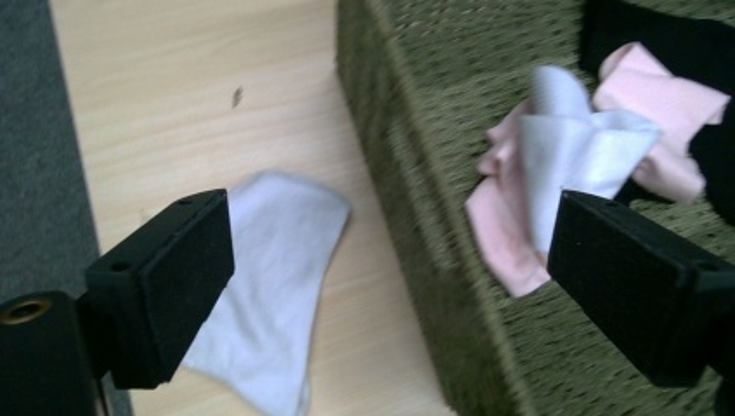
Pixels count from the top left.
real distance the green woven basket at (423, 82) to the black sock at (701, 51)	9.2 inches
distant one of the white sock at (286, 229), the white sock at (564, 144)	the white sock at (286, 229)
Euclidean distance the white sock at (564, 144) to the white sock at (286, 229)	7.0 inches
